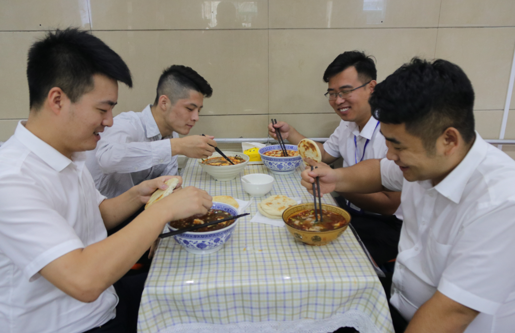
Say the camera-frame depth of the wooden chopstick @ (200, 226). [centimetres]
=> 89.9 cm
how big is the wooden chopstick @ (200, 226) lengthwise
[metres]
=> 0.229 m
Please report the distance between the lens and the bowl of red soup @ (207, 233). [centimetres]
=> 85.8 cm
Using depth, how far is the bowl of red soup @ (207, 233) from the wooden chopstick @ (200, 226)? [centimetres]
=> 4.9 cm
